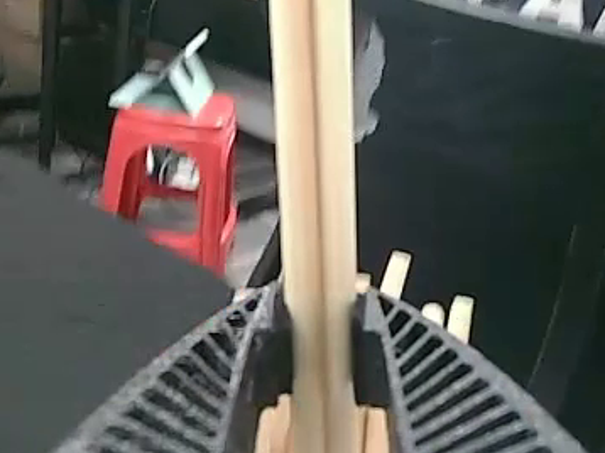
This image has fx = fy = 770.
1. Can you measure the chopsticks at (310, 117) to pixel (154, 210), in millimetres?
1746 millimetres
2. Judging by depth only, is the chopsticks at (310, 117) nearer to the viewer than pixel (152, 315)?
yes
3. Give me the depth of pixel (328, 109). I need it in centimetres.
12.4 centimetres
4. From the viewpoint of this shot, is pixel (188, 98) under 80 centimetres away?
no
